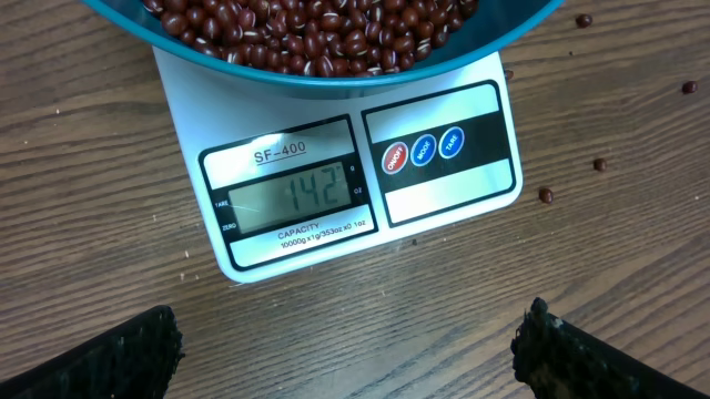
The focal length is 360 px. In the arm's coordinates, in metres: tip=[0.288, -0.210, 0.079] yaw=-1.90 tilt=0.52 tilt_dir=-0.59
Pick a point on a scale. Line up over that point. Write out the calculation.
Scale: pixel (326, 176)
Going straight down, the gripper lands at: (330, 274)
Error right in the picture ≈ -0.003 m
Error up in the picture ≈ 0.046 m
Picture right, in the arm's axes = (cos(yaw), sin(yaw)) = (cos(-1.90), sin(-1.90)) = (-0.323, -0.946)
Picture up, in the arm's axes = (-sin(yaw), cos(yaw)) = (0.946, -0.323)
Move = error right * picture right + error up * picture up = -0.003 * (-0.323, -0.946) + 0.046 * (0.946, -0.323) = (0.044, -0.012) m
New position = tip + move = (0.288, -0.210) + (0.044, -0.012) = (0.332, -0.222) m
Distance to move = sqrt(0.044^2 + (-0.012)^2) = 0.046 m
Lined up before moving (within 0.02 m)? 0.046 >= 0.02, so no
